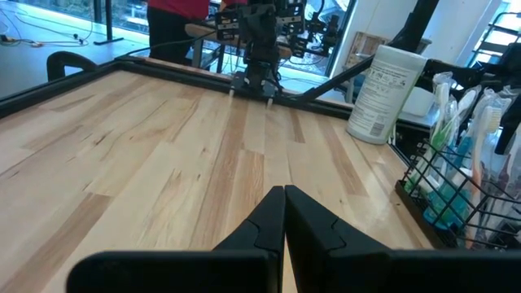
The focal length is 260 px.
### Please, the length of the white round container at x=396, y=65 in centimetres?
21.1

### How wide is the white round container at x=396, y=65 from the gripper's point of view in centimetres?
9.8

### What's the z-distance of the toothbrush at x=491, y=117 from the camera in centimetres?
29.6

